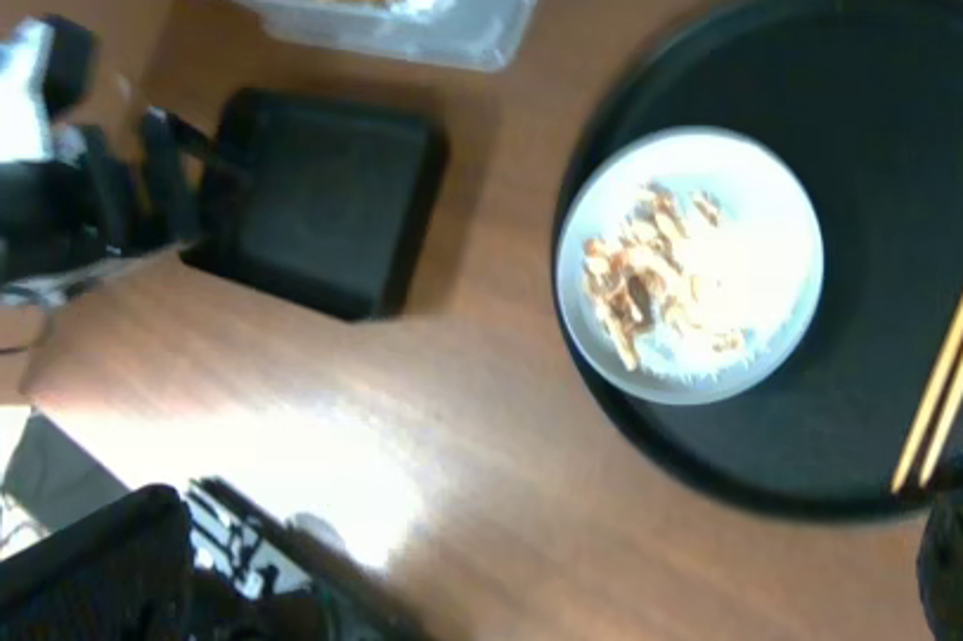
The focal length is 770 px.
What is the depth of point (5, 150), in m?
0.367
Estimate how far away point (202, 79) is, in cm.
85.4
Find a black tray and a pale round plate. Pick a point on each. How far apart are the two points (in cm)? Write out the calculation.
Black tray: at (881, 72), depth: about 50.7 cm
Pale round plate: at (708, 162), depth: about 54.5 cm
Difference in the image plane: about 12.1 cm
Depth difference = 54.5 - 50.7 = 3.8 cm
Straight-line distance = sqrt(difference in the image plane^2 + depth difference^2) = sqrt(12.1^2 + 3.8^2) = 12.7 cm
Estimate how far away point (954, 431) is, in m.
0.445
